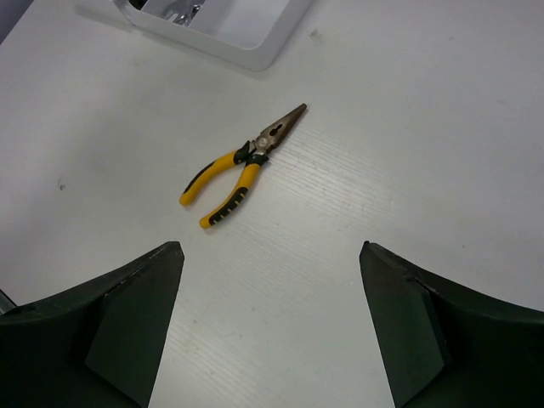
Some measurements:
**how far forward must the claw go to be level with the yellow pliers**
About 181 mm.

**So is the yellow pliers left of the fingers, or right of them?**
Left.

